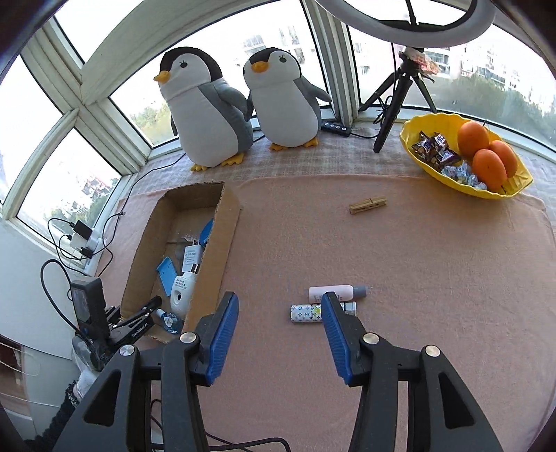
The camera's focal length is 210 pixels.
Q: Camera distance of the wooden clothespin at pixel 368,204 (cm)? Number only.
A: 29.2
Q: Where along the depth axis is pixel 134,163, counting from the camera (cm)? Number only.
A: 62.3
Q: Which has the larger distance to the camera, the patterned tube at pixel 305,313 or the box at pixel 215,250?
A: box
